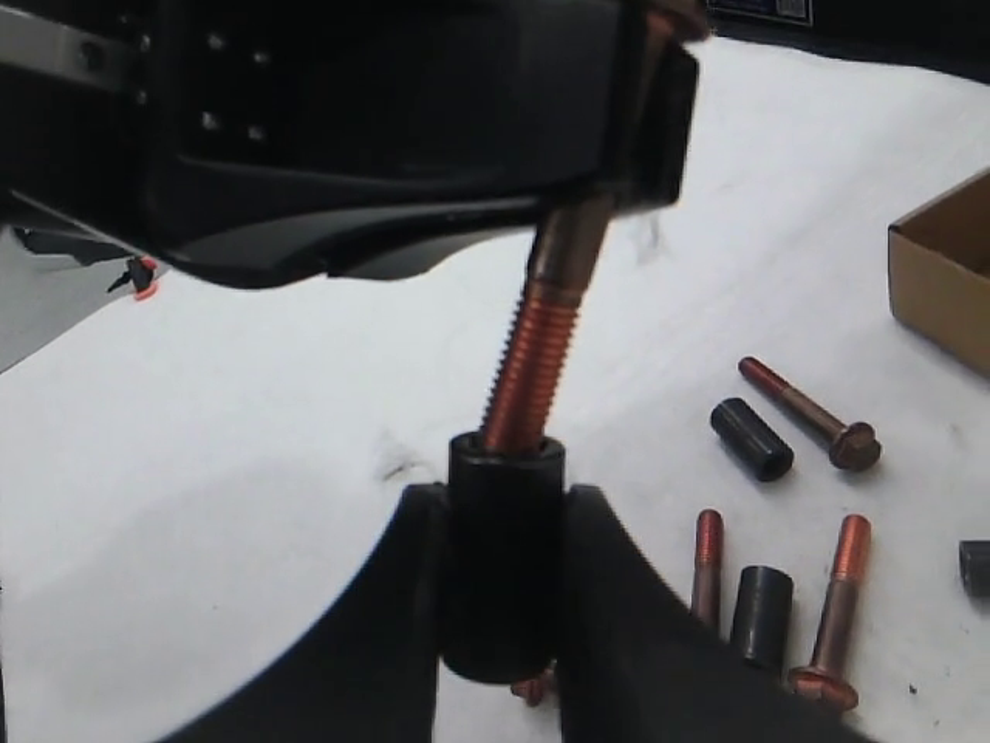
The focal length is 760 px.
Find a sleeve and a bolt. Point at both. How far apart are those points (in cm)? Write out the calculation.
Sleeve: at (503, 576), depth ≈ 10.4 cm
Bolt: at (534, 353), depth ≈ 10.5 cm
Offset in the image plane ≈ 3.1 cm
Depth offset = 10.5 - 10.4 = 0.1 cm
Straight-line distance = √(offset in the image plane² + depth offset²) = √(3.1² + 0.1²) = 3.1 cm
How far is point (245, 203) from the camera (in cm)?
11.8
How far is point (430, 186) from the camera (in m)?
0.109
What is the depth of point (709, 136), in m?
0.504
